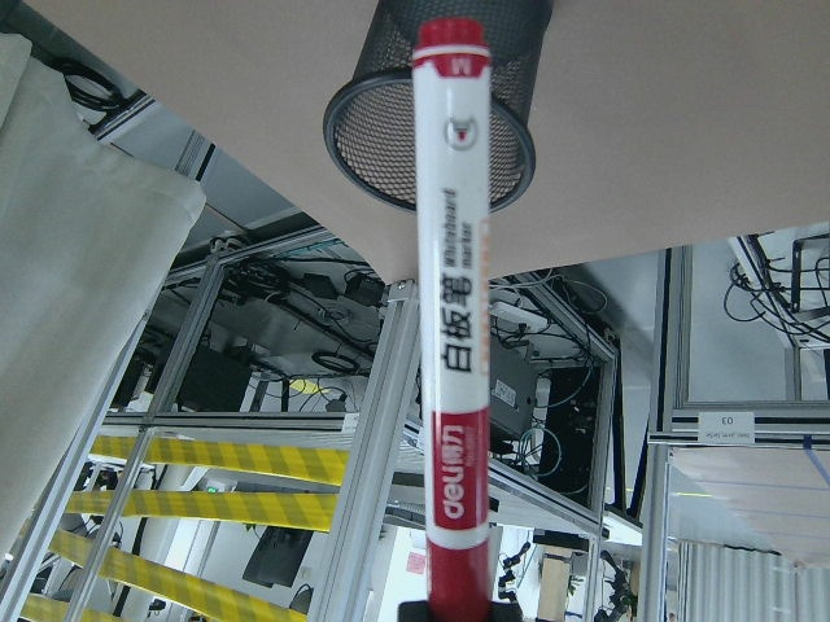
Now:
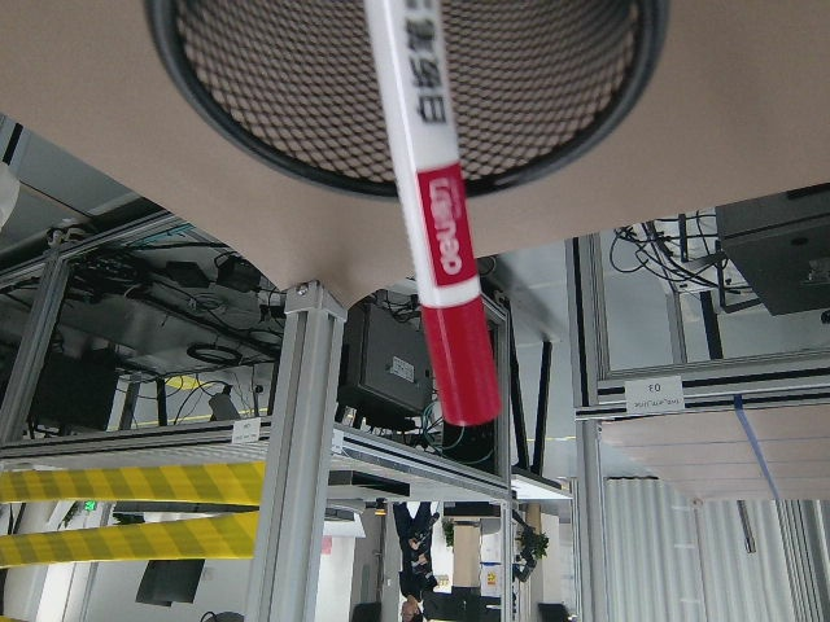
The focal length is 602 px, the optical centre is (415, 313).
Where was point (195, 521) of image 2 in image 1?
[303, 496]
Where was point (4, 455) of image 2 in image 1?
[156, 422]
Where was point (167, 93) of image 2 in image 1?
[324, 145]
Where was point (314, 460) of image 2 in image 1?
[395, 407]
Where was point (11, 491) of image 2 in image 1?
[157, 454]
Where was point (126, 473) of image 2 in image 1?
[251, 449]
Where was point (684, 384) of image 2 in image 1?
[756, 420]
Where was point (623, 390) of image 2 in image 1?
[696, 420]
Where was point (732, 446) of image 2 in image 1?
[813, 494]
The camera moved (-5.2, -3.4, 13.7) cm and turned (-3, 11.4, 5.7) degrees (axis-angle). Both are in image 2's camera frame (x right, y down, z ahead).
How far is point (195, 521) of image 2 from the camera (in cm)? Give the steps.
Same point in image 1: (303, 496)
Lens distortion: small
Corrected for the turn = (303, 496) rotated by (3, -11.4, -5.7) degrees = (194, 488)
Parallax in y = 488 − 521 = -33 px
Pixels from centre = 488 − 313 = 175 px
Depth = (focal length × move down − pixels from centre × move ahead) / parallax = (602 × (-3.4) − 175 × 13.7) / (-33) = (-2046.8 − 2397.5) / (-33) = -4444.3 / (-33) = 134.7 cm
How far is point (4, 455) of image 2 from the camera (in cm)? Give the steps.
Same point in image 1: (156, 422)
Lens distortion: small
Corrected for the turn = (156, 422) rotated by (3, -11.4, -5.7) degrees = (15, 434)
Parallax in y = 434 − 455 = -21 px
Pixels from centre = 434 − 313 = 121 px
Depth = (focal length × move down − pixels from centre × move ahead) / parallax = (602 × (-3.4) − 121 × 13.7) / (-21) = (-2046.8 − 1657.7) / (-21) = -3704.5 / (-21) = 176.4 cm
